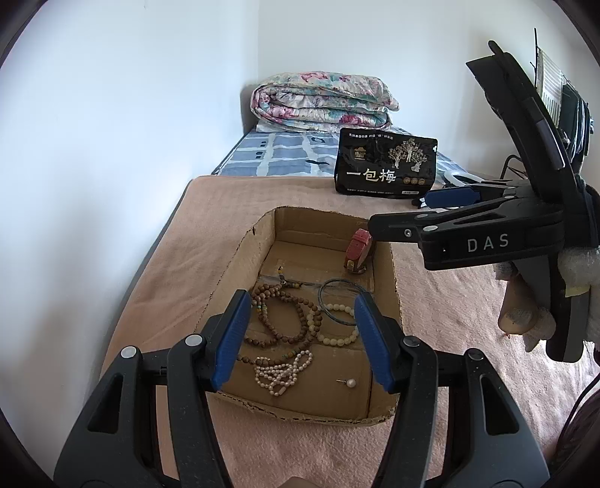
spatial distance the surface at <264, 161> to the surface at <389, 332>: 0.717 metres
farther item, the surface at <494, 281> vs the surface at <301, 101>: the surface at <301, 101>
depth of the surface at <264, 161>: 0.723 metres
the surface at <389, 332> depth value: 0.083 metres
